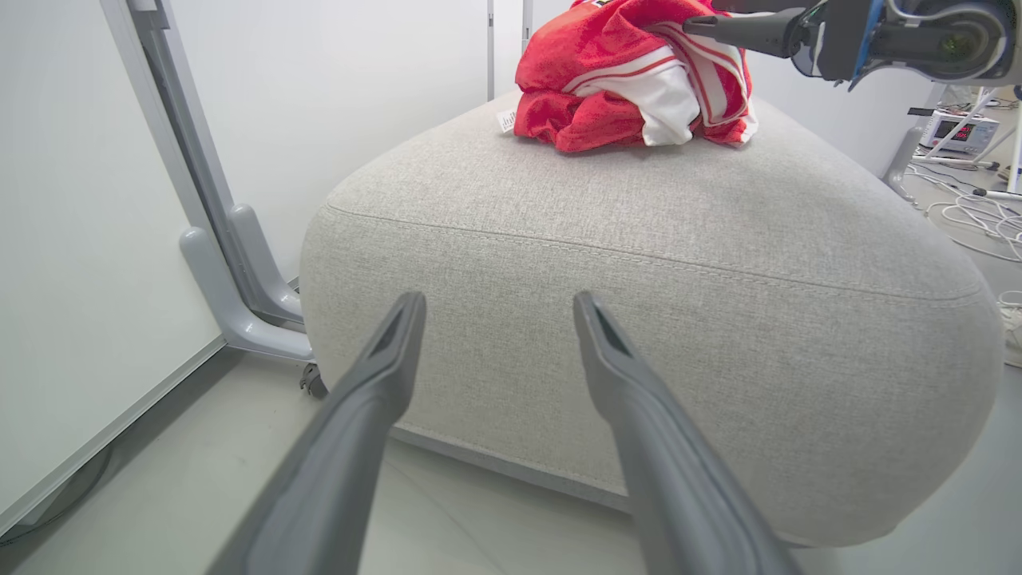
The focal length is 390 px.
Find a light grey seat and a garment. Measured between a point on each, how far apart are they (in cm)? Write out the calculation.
Light grey seat: at (803, 308), depth ≈ 22.9 cm
Garment: at (626, 82), depth ≈ 29.9 cm
Offset in the image plane ≈ 19.0 cm
Depth offset = 29.9 - 22.9 = 7.0 cm
Distance = sqrt(offset in the image plane^2 + depth offset^2) = sqrt(19.0^2 + 7.0^2) = 20.2 cm
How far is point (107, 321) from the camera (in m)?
0.415
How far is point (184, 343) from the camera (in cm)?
50.9
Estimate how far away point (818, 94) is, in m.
1.095
